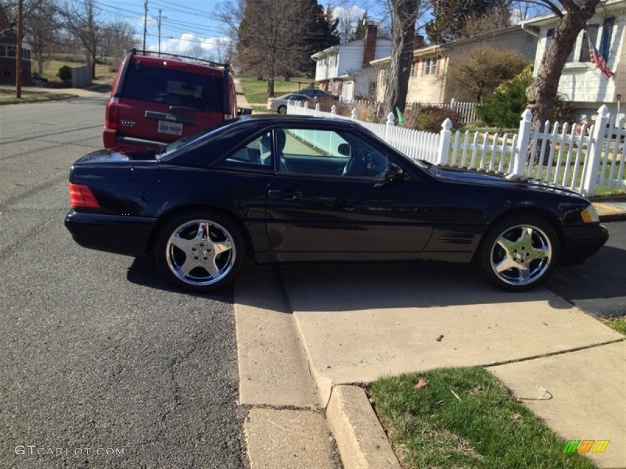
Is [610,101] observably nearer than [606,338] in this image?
No

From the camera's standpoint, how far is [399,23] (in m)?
13.6

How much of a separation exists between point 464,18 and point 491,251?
35.8 ft

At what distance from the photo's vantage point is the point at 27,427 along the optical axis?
9.64ft

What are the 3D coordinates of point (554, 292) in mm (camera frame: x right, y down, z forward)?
(2241, 541, 5379)

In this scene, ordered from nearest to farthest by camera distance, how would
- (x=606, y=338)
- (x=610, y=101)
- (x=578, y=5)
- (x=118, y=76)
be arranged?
(x=606, y=338) < (x=118, y=76) < (x=578, y=5) < (x=610, y=101)

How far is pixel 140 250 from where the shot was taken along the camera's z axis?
4.76 meters

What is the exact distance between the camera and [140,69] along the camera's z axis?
8.11 metres

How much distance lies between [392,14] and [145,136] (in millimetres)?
8094

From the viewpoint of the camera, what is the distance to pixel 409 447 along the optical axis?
2.84m

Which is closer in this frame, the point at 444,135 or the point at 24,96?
the point at 444,135

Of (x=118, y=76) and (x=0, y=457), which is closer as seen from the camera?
(x=0, y=457)

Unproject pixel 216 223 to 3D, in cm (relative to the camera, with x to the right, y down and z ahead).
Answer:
(-79, -9, 475)

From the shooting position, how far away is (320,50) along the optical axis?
76.6 m

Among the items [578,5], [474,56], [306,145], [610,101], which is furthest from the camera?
[474,56]

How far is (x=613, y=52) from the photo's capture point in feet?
64.9

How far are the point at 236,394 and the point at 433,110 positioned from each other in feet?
70.3

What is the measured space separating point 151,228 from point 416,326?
225cm

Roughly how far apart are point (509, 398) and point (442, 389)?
39 cm

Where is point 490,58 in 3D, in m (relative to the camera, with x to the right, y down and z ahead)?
(8.22, -8.13, 26.86)

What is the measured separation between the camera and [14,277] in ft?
16.0

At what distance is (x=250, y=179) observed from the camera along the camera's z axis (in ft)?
15.7

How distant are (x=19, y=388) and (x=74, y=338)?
2.15ft
